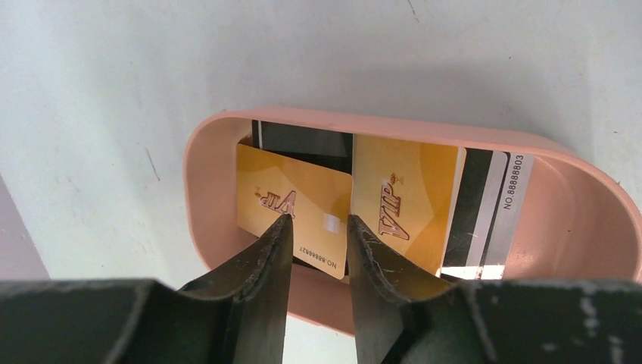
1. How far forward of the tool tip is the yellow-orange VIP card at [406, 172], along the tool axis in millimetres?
8 mm forward.
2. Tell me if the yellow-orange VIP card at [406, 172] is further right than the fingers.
Yes
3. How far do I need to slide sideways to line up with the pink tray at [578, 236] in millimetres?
106 mm to the right to line up with the pink tray at [578, 236].
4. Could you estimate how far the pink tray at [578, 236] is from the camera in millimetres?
That's 132 mm.
